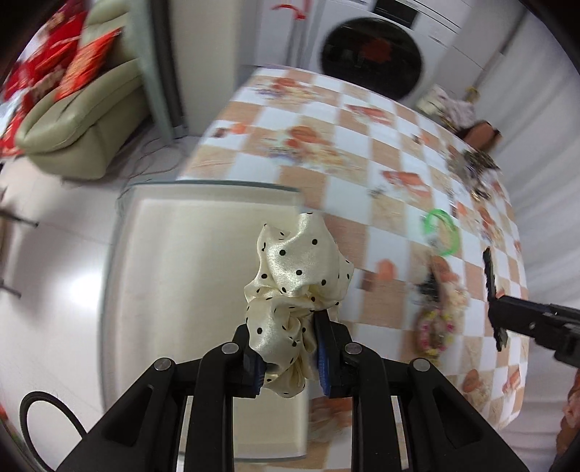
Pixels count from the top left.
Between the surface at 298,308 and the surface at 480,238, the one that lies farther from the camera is the surface at 480,238.
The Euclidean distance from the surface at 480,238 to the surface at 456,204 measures 3.4 inches.
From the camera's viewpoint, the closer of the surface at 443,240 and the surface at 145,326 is the surface at 145,326.
